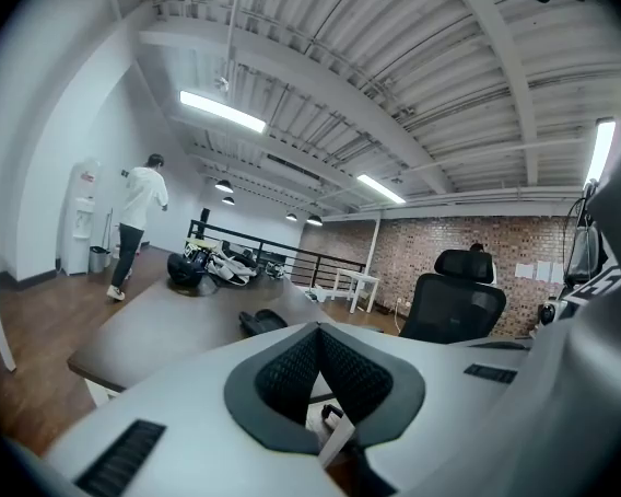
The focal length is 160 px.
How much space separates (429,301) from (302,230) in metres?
5.347

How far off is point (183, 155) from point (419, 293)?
16.847 feet

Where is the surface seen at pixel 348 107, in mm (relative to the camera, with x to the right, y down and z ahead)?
(405, -1527, 1413)

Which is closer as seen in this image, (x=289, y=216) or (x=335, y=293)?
(x=335, y=293)

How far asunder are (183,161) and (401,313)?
630.2cm

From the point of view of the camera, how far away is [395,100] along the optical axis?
136.7cm

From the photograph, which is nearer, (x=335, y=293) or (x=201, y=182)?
(x=335, y=293)

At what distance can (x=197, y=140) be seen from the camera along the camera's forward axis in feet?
10.606

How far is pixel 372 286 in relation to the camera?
3771 millimetres

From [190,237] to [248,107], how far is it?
2433 millimetres

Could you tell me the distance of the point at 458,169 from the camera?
2.010 metres

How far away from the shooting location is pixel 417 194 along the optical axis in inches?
129.10

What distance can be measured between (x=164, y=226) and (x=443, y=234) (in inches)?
244.06

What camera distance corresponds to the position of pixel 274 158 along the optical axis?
3264 millimetres

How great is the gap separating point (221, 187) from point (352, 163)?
3239 millimetres

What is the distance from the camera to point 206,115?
2.169 meters

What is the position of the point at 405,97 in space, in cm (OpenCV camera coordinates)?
(108.4, -171.3, 128.7)

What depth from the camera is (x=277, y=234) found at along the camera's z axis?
5.703m

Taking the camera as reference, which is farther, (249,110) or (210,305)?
(249,110)

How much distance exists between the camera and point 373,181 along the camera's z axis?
245.0 centimetres

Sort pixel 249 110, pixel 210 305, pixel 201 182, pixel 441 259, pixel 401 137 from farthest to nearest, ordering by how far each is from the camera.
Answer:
pixel 201 182 → pixel 249 110 → pixel 401 137 → pixel 441 259 → pixel 210 305

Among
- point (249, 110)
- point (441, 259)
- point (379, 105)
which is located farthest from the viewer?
point (249, 110)

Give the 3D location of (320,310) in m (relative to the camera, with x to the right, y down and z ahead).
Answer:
(0.053, 0.326, 0.847)
